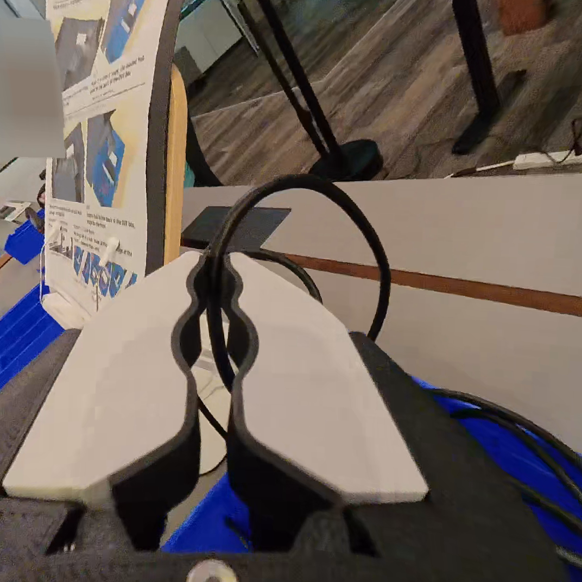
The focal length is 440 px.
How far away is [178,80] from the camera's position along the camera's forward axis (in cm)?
27.6

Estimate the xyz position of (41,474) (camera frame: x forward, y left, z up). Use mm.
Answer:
(60, 38, -28)

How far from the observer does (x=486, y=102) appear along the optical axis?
6.677 feet

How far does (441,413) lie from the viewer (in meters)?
0.08

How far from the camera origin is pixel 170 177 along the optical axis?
279 millimetres

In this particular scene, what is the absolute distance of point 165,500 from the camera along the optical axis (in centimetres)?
7.1

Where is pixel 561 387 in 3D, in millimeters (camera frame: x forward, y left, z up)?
(360, -186, -69)

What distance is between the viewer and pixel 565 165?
1.71 m

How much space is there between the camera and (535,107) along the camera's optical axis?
6.597ft

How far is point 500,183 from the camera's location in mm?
542

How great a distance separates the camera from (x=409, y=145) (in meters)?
2.27

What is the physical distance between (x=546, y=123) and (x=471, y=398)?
197.8cm

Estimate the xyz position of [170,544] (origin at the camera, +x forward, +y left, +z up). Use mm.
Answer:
(278, 82, -166)

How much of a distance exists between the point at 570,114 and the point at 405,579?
219.5cm
